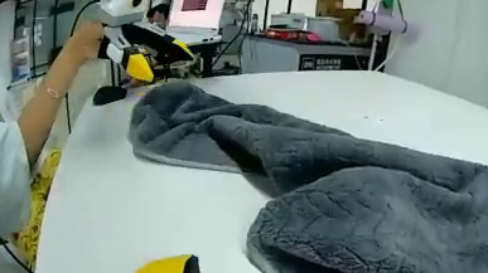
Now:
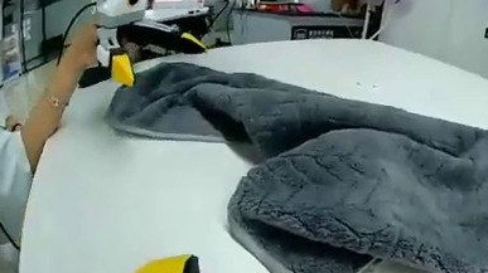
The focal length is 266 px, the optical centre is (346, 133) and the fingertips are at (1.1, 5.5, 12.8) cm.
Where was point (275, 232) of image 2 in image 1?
[292, 258]
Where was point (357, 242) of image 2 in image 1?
[364, 269]
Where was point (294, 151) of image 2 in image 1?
[309, 187]
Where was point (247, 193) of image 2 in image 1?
[266, 223]
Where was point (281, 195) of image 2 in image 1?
[298, 226]
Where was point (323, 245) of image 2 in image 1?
[334, 271]
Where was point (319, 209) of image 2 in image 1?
[331, 239]
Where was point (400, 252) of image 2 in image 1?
out of view
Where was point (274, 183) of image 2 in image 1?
[291, 215]
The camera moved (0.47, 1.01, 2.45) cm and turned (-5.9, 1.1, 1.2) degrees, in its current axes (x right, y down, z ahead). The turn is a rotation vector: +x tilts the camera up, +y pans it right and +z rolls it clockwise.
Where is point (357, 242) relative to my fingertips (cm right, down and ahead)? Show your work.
Same point in image 1: (364, 269)
Lens distortion: too large to triangulate
Depth ≈ 16.1 cm
Right of the camera ≈ 0.7 cm
Down from the camera ≈ 7.1 cm
Offset = (right, down, depth) - fingertips = (0.7, 7.1, 16.1) - (1.1, 5.5, 12.8) = (-0.4, 1.6, 3.3) cm
Between the fingers? no
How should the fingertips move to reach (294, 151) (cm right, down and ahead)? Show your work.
Same point in image 1: (309, 187)
Lens distortion: small
Without the rotation = (309, 187) rotated by (5.9, -1.1, -1.2) degrees = (305, 160)
Disparity in x = 305 - 294 = 11 px
Pixels from centre = 305 - 346 = -41 px
Depth = (focal length × move right - pixels from centre × move ahead) / disparity = (266 × 0.47 - (-41) × 2.45) / 11 = (125.02 - (-100.45)) / 11 = 225.47 / 11 = 20.5 cm
Right of the camera = (x - centre x) × depth / focal length = (294 - 346) × 20.5 / 266 = -4.0 cm
Down from the camera = (y - centre y) × depth / focal length = (151 - 133) × 20.5 / 266 = 1.4 cm
Offset = (right, down, depth) - fingertips = (-4.0, 1.4, 20.5) - (1.1, 5.5, 12.8) = (-5.1, -4.1, 7.7) cm
Between the fingers? no
